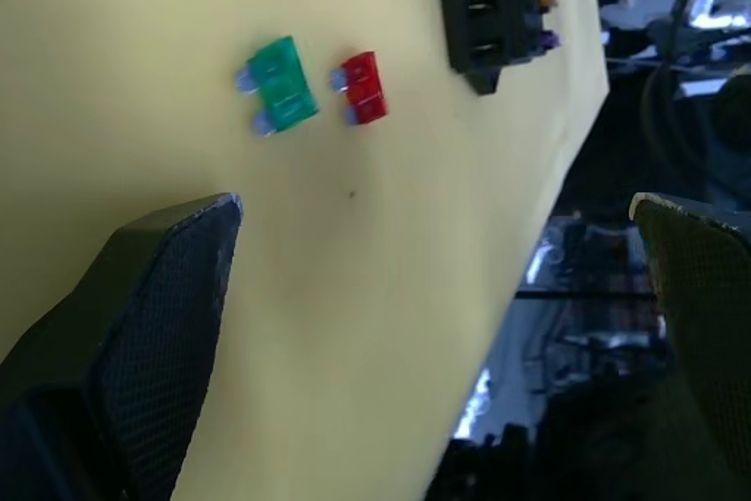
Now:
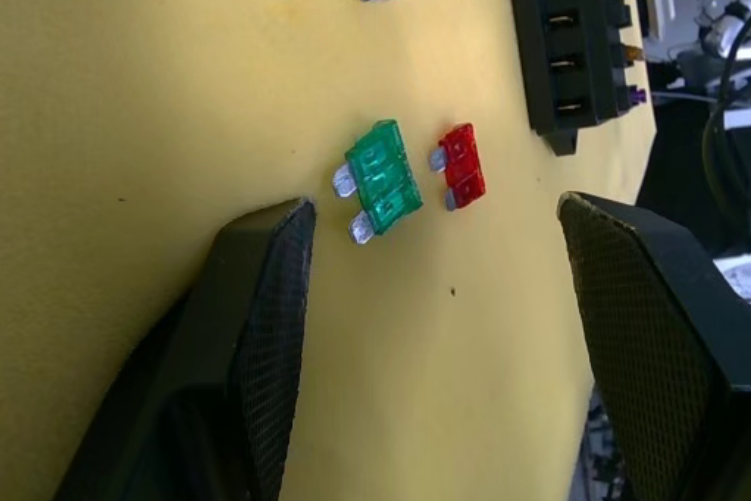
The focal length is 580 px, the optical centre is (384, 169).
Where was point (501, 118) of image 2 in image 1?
[411, 51]
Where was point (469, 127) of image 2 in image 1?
[371, 54]
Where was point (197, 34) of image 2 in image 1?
out of view
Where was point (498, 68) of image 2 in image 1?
[414, 8]
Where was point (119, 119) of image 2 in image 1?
[24, 9]
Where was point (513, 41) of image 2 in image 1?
out of view
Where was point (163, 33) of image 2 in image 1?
out of view
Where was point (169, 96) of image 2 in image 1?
out of view
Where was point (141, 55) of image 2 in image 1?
out of view
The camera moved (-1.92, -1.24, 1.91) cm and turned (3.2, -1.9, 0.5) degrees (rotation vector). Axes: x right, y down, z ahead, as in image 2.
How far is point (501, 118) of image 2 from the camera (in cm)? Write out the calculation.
Same point in image 1: (411, 51)
Lens distortion: small
Without the rotation = (411, 51) rotated by (-3.2, 1.9, -0.5) degrees = (429, 84)
Parallax in x = 429 - 501 = -72 px
Pixels from centre = 429 - 384 = 45 px
Depth = (focal length * move right - pixels from centre * move ahead) / parallax = (580 * (-1.92) - 45 * 1.91) / (-72) = (-1113.6 - 85.95) / (-72) = -1199.55 / (-72) = 16.7 cm
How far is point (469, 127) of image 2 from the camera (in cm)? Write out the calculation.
Same point in image 1: (371, 54)
Lens distortion: small
Without the rotation = (371, 54) rotated by (-3.2, 1.9, -0.5) degrees = (389, 87)
Parallax in x = 389 - 469 = -80 px
Pixels from centre = 389 - 384 = 5 px
Depth = (focal length * move right - pixels from centre * move ahead) / parallax = (580 * (-1.92) - 5 * 1.91) / (-80) = (-1113.6 - 9.55) / (-80) = -1123.15 / (-80) = 14.0 cm
